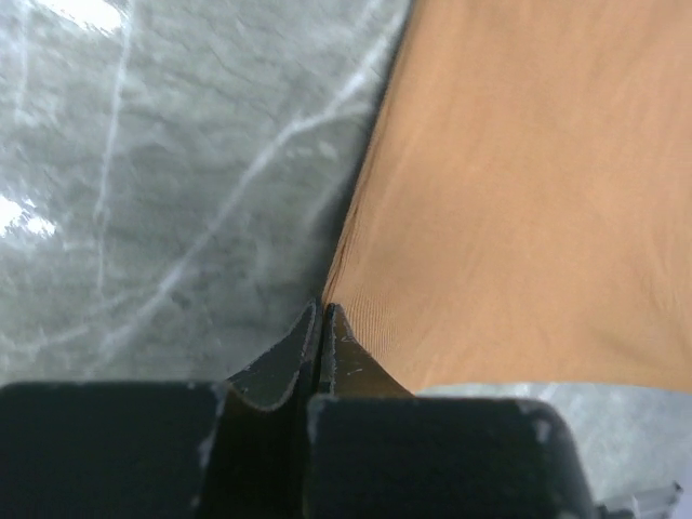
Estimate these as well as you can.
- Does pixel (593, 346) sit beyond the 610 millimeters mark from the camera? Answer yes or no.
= No
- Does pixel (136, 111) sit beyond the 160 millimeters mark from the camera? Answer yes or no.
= No
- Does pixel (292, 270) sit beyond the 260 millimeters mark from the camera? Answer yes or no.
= No
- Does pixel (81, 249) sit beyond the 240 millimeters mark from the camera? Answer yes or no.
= No
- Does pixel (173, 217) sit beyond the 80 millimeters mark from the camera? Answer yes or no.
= Yes
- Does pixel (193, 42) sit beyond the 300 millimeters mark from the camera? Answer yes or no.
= No
